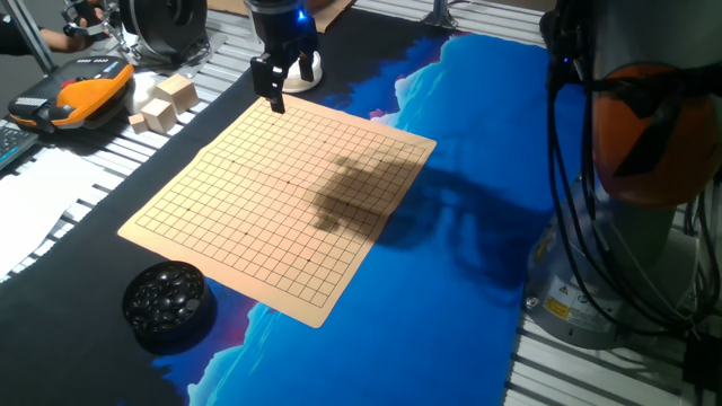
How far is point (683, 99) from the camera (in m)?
0.46
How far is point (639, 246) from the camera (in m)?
0.64
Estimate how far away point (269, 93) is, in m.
0.75
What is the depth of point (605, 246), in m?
0.66
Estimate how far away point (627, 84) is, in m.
0.48
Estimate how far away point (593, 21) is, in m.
0.50
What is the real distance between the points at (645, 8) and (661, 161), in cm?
13.8
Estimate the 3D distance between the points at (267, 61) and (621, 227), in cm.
51.4
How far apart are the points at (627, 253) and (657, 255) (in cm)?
3.6
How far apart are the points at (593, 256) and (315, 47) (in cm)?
51.5
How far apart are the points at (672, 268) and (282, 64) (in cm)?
59.8
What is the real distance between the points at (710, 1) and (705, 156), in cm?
13.3
